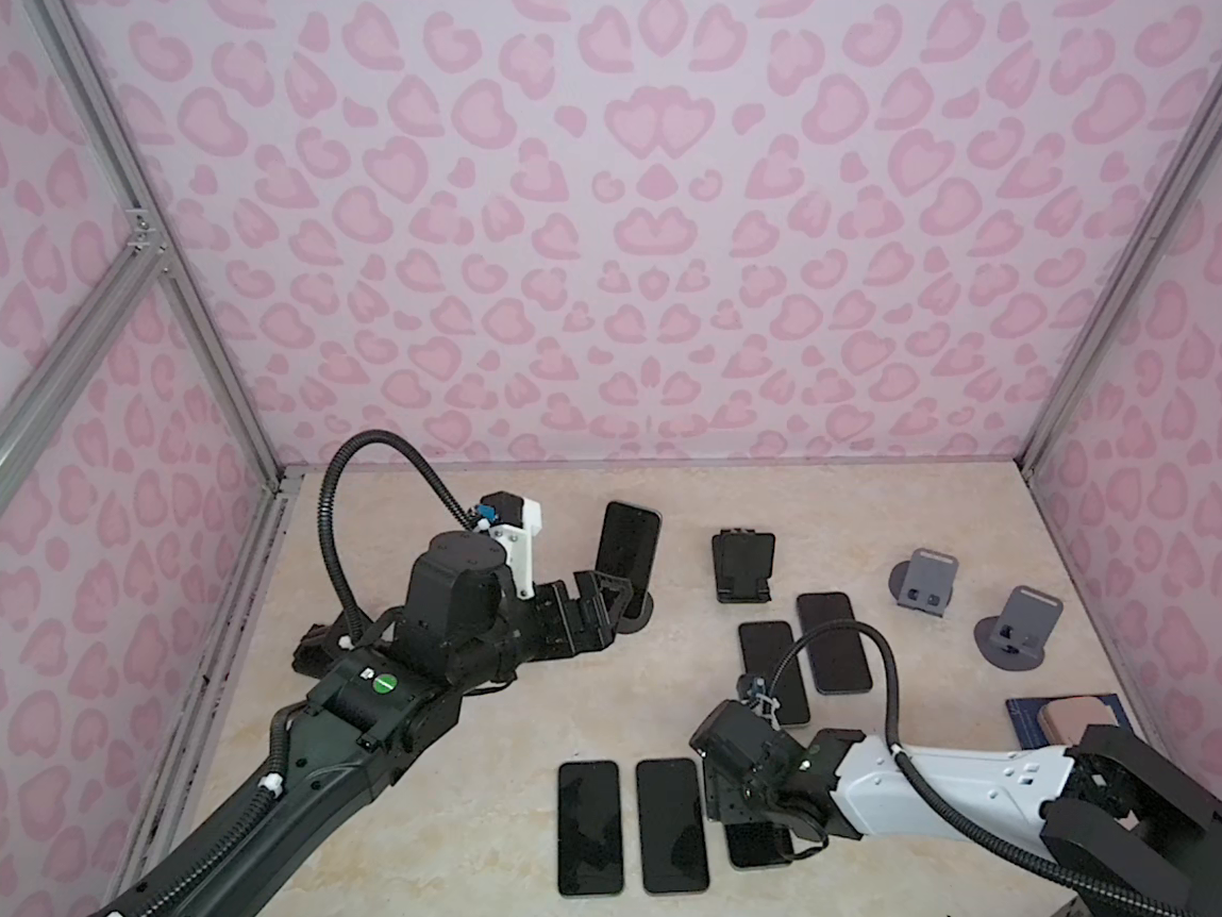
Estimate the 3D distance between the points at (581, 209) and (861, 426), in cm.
54.2
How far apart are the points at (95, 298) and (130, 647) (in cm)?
39.1
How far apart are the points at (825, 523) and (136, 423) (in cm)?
91.1
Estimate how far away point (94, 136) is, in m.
0.84
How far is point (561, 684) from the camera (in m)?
1.00
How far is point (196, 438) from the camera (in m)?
1.07
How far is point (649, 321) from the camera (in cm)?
107.8
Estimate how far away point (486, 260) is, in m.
1.00
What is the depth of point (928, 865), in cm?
85.3
